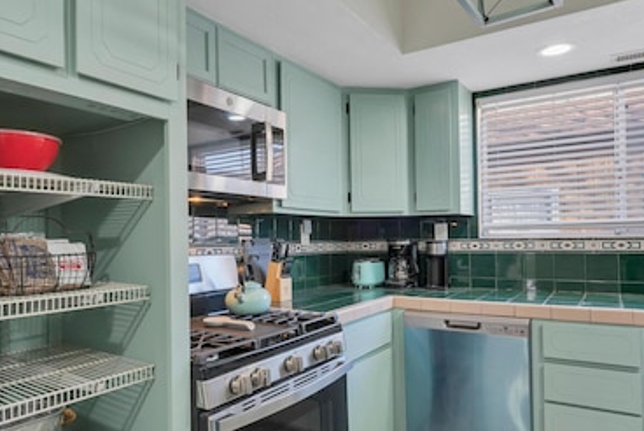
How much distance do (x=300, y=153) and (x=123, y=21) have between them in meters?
1.35

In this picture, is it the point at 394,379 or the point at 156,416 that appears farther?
the point at 394,379

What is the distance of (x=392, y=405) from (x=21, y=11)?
2294mm

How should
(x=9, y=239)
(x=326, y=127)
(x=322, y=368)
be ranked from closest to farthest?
(x=9, y=239), (x=322, y=368), (x=326, y=127)

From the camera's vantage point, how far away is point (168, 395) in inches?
48.1

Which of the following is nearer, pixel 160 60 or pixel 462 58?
pixel 160 60

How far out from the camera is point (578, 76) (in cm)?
282

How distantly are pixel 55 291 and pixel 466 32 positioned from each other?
197cm

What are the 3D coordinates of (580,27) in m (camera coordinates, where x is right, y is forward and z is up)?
(1.11, 2.13, 0.81)

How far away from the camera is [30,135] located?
1.05m

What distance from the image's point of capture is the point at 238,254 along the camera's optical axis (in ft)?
7.60

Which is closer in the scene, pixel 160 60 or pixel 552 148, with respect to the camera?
pixel 160 60

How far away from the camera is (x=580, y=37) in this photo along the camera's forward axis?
2.24 m

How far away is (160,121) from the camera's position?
1268 mm

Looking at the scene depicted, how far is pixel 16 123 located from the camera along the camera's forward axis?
1.34m

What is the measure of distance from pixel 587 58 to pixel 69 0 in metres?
2.46

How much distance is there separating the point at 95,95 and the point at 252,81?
112 cm

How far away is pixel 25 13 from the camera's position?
3.15 feet

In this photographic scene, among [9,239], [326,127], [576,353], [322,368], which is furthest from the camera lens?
[326,127]

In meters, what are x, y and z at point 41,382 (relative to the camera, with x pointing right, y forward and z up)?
(-0.65, 1.07, -0.39)

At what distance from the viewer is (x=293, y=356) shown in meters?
1.61

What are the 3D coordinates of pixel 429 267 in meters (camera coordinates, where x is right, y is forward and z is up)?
(0.66, 2.97, -0.32)

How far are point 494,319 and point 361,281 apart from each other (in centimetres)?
89
